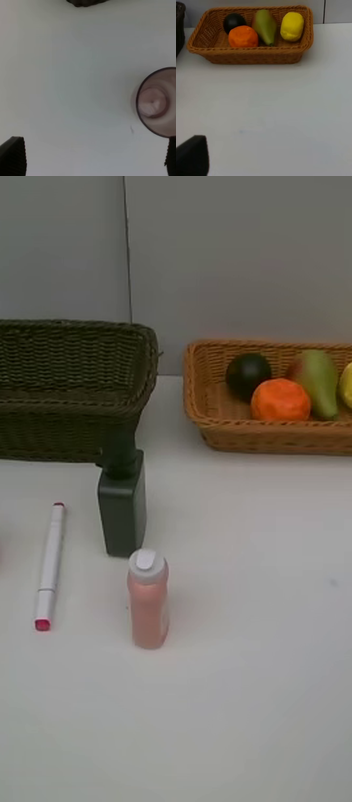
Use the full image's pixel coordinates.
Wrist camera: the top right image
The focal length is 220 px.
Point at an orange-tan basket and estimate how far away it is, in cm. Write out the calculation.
Pixel: (256, 56)
Opposite edges: (190, 37), (313, 34)
Apparent size = √((313 − 190)² + (37 − 34)²) = 123 px
True size ≈ 29.3 cm
Distance from the camera = focal length × true size / apparent size = 220 × 29.3 / 123 = 52.4 cm
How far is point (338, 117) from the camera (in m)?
0.442
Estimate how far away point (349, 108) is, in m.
0.455
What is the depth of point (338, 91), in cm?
48.8
